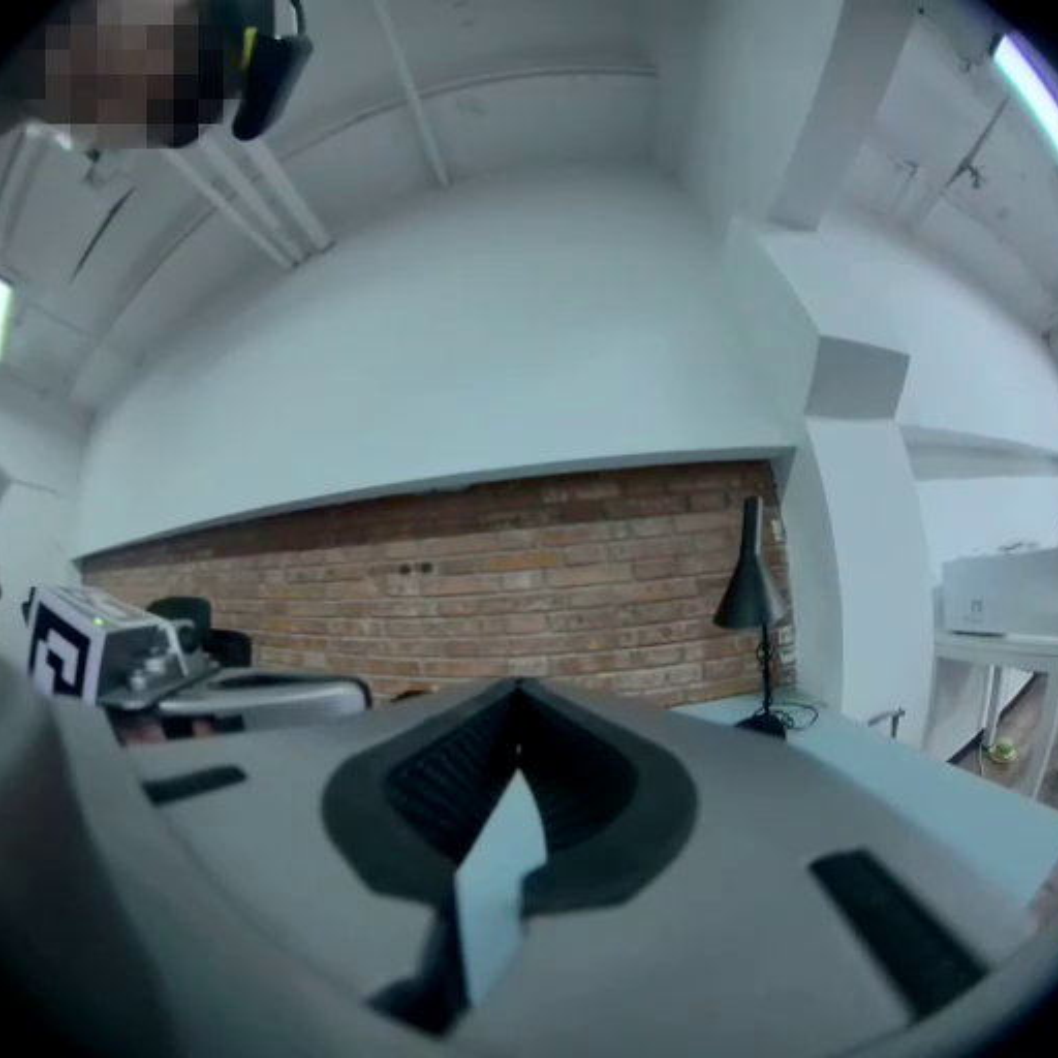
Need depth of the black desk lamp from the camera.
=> 47.9 cm
